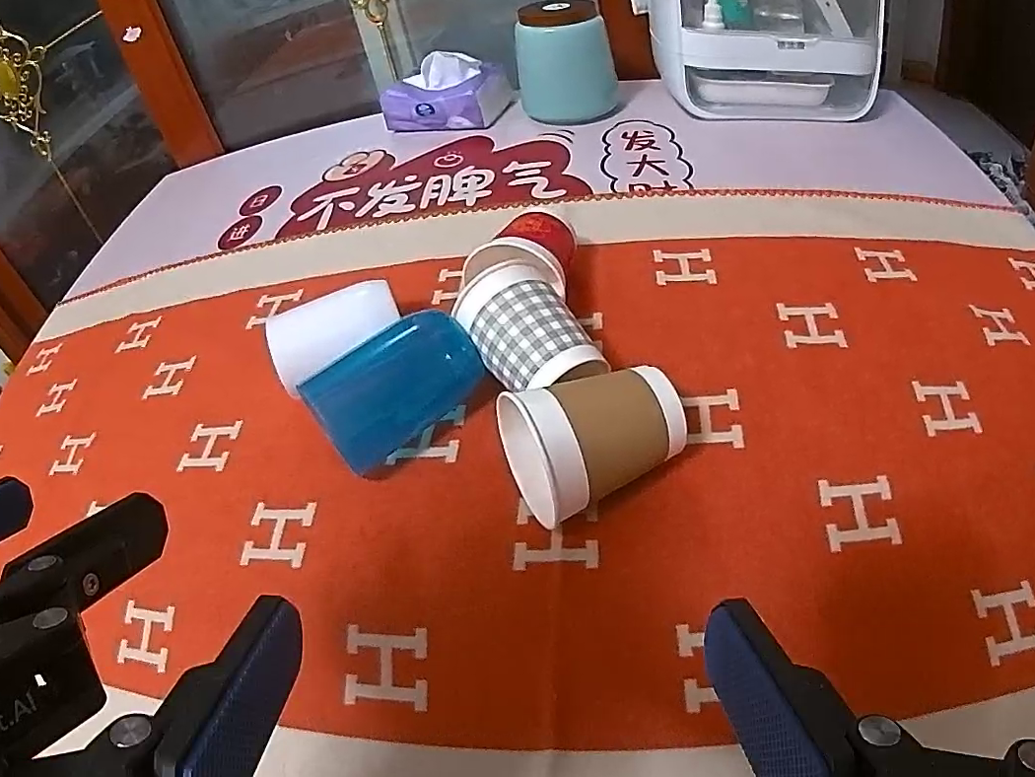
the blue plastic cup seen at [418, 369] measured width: 6.7 centimetres
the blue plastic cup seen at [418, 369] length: 10.7 centimetres
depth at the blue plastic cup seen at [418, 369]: 36.5 centimetres
